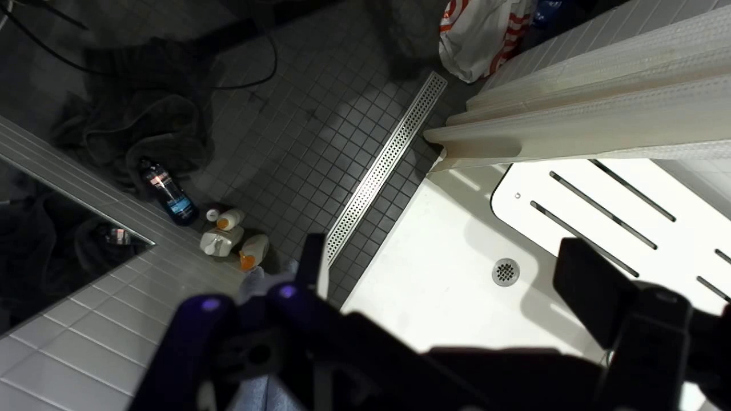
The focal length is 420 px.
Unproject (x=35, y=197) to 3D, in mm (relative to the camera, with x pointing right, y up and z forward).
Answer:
(-1004, 24, 1274)

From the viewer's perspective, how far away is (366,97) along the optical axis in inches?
58.37

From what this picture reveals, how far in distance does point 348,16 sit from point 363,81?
0.732 feet

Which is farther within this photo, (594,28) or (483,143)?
(483,143)

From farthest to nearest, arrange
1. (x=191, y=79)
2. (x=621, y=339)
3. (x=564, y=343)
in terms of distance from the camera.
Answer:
(x=564, y=343) → (x=191, y=79) → (x=621, y=339)

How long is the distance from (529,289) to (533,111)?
1002 millimetres

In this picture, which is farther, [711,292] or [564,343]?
[564,343]

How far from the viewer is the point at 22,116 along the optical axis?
1.387m

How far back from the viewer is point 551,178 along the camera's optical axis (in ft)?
3.517

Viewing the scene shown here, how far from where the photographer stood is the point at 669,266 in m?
1.145

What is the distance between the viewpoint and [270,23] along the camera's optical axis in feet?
4.603

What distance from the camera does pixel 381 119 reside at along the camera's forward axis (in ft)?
4.919

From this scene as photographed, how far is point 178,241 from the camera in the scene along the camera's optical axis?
1.269 meters

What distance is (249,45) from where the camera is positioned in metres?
1.420

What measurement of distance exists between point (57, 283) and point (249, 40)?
3.205 ft

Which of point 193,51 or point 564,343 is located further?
point 564,343

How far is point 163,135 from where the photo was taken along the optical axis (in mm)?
1315

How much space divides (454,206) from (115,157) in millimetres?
1170

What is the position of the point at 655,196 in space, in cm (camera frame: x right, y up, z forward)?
(76.7, 2.5, 110.9)

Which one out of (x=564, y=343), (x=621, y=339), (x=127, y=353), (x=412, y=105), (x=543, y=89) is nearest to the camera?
(x=621, y=339)

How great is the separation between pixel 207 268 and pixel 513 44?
1.217 m

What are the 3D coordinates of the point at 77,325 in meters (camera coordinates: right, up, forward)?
(-0.452, -0.189, 0.658)

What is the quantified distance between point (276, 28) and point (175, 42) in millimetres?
339
